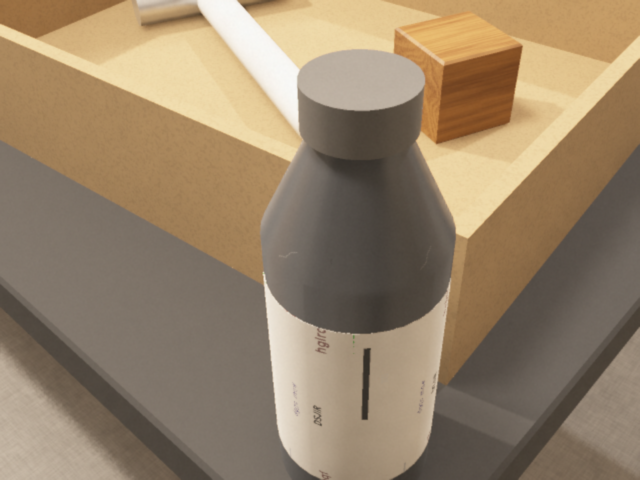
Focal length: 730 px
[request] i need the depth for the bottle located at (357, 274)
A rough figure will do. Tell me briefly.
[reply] The depth is 0.18 meters.
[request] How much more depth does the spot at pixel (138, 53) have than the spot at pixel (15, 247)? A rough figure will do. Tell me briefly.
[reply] About 0.15 meters further away.
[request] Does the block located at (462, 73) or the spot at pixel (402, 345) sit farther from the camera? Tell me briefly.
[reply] My answer is the block located at (462, 73).
